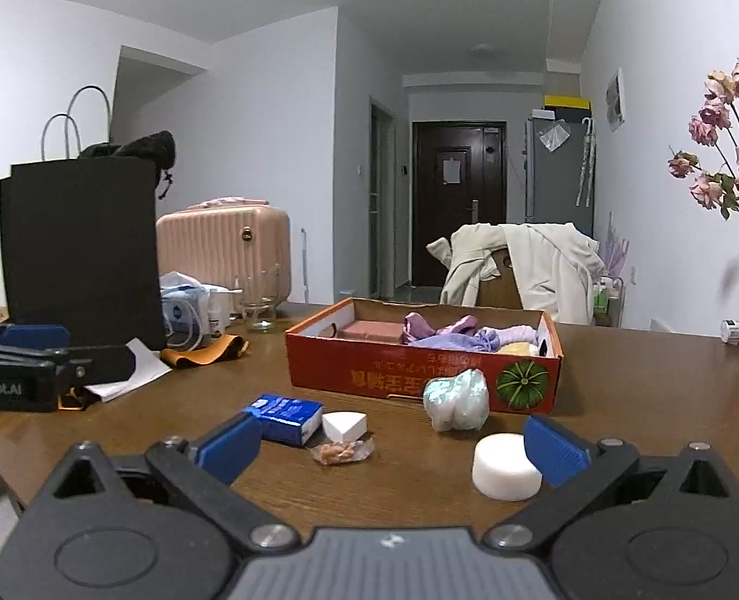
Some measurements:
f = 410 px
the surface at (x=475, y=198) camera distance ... 4.76 m
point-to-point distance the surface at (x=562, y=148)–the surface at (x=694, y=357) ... 2.75 m
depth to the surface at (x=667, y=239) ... 1.28 m
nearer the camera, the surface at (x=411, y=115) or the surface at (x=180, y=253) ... the surface at (x=180, y=253)
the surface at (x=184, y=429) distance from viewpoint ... 0.40 m
